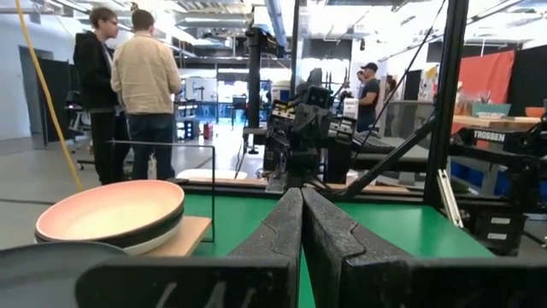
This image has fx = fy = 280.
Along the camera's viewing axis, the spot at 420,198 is 29.9 in out.
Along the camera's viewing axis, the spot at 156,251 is 16.1 in out.
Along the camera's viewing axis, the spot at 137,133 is 97.7 in out.
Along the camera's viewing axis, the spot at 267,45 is 46.1 in out.
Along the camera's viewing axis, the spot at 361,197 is 30.1 in out.
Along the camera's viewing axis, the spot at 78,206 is 17.1 in out.
